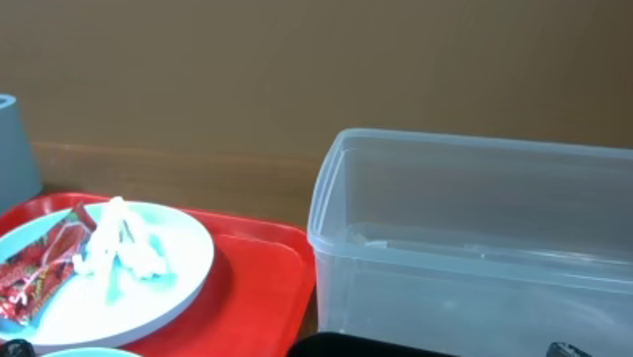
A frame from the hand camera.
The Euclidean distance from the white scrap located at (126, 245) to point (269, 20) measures 28.9 cm.
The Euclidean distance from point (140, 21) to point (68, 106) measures 15.3 cm.
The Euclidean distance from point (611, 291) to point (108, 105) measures 56.5 cm.
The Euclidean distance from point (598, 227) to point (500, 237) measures 7.5 cm.
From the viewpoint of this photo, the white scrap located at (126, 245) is 42.2 cm away.
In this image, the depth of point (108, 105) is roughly 63.1 cm.
